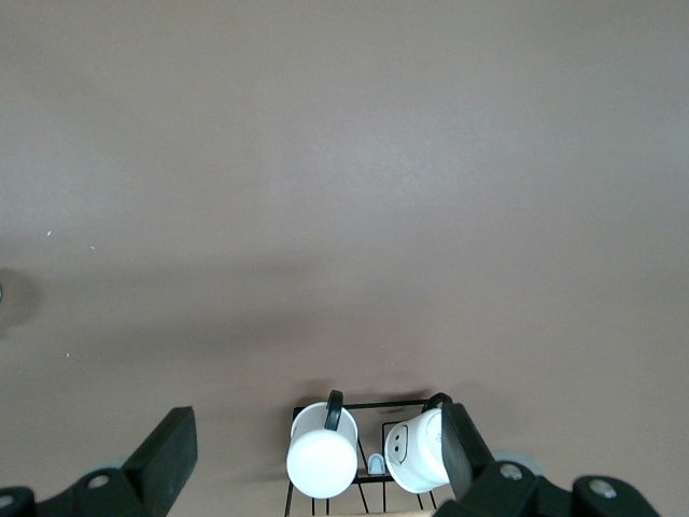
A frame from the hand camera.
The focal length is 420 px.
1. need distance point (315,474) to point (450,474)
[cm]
Around 42.1 cm
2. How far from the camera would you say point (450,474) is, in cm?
Around 13.5 cm
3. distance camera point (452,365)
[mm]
Around 652 mm
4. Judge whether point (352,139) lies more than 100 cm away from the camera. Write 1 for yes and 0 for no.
0
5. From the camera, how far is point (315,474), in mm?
Around 504 mm
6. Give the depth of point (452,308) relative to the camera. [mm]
Around 638 mm
